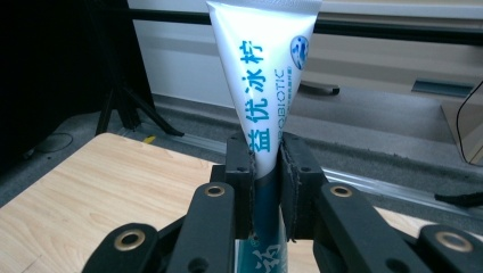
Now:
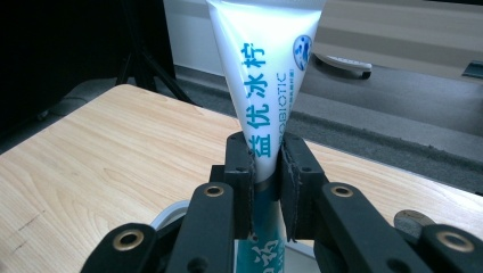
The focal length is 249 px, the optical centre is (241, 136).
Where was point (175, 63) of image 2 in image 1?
[154, 92]
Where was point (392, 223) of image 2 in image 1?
hidden
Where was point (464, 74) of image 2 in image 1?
[413, 90]
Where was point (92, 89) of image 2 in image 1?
[77, 123]
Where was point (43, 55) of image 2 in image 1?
[28, 97]
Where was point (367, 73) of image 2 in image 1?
[336, 89]
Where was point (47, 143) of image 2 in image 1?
[39, 195]
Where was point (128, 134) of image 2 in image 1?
[109, 181]
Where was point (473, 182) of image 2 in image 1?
[433, 185]
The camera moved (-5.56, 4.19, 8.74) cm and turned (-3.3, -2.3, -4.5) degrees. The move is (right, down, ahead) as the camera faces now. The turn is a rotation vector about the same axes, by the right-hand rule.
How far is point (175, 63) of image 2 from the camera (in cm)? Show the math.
Same point in image 1: (154, 92)
Lens distortion: small
With the camera's turn undone = (154, 92) rotated by (3.3, 2.3, 4.5) degrees = (168, 71)
Parallax in y = 71 - 63 = 8 px, too small to triangulate
Depth ~ 171.3 cm
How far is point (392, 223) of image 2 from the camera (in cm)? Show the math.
Same point in image 1: hidden, so can't triangulate
Depth ~ 28.4 cm
